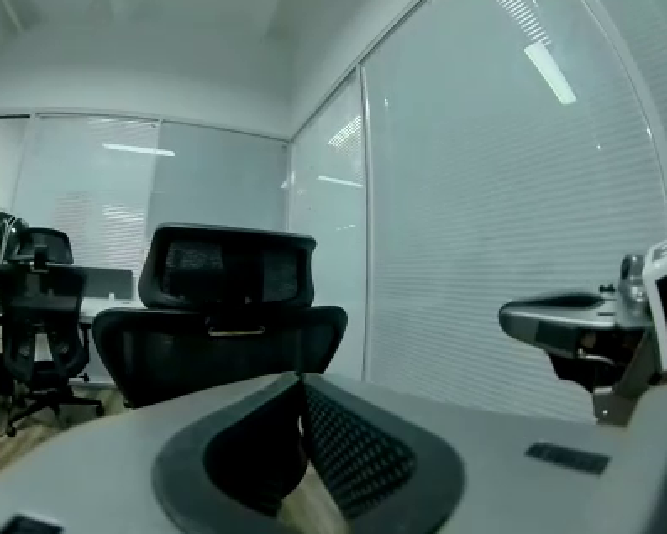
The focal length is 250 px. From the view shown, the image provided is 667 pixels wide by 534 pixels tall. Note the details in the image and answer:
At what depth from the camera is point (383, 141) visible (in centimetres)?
126.1

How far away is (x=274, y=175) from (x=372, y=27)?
1546 millimetres

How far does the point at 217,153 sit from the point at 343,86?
1.291m

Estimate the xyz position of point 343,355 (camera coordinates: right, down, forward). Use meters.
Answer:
(0.067, 0.535, 1.510)

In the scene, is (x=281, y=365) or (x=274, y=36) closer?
(x=281, y=365)

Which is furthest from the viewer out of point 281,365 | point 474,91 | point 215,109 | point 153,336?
point 215,109

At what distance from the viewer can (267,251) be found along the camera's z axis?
0.418 meters

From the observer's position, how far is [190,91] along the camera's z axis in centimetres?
191.2

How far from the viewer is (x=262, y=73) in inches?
90.40

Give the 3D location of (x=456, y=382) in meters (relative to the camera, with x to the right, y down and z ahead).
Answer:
(0.463, 0.429, 0.885)

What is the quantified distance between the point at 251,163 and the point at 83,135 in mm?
1627

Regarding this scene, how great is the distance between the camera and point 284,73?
2.429 m

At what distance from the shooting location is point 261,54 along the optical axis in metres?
2.279

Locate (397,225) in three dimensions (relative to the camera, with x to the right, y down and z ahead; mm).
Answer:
(304, -193, 1189)

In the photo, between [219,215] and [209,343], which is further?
[219,215]

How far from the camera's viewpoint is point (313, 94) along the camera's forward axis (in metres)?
2.018

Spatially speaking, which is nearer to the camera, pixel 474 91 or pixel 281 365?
pixel 281 365

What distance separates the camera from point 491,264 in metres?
0.805

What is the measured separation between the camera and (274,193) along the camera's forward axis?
93.48 inches

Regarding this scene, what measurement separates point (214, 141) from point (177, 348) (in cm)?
230.6

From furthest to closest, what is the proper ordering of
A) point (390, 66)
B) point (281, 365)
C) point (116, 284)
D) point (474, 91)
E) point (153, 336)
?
point (116, 284), point (390, 66), point (474, 91), point (281, 365), point (153, 336)

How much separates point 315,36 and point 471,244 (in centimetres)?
262.0

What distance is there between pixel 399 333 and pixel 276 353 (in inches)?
31.59
